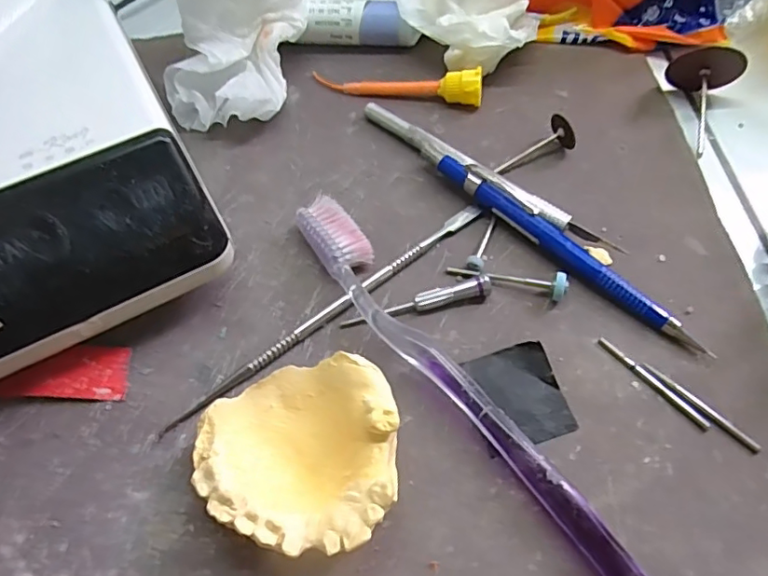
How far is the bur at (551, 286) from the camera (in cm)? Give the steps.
Edge pixels: (447, 267), (563, 297)
Real size parallel to the image plane ≈ 4.7 cm
Size in the image = √((563 - 447)² + (297 - 267)²) = 120 px
Focal length ≈ 550 px
Distance from the camera = focal length × real size / size in the image = 550 × 4.7 / 120 = 21.5 cm
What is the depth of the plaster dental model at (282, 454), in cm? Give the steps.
Edge pixels: (192, 453), (396, 453)
Real size parallel to the image plane ≈ 6.5 cm
Size in the image = 396 - 192 = 204 px
Distance from the camera = focal length × real size / size in the image = 550 × 6.5 / 204 = 17.5 cm
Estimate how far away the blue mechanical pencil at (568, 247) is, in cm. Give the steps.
Edge pixels: (439, 158), (704, 354)
Real size parallel to the image plane ≈ 13.3 cm
Size in the image = √((704 - 439)² + (354 - 158)²) = 330 px
Distance from the camera = focal length × real size / size in the image = 550 × 13.3 / 330 = 22.2 cm
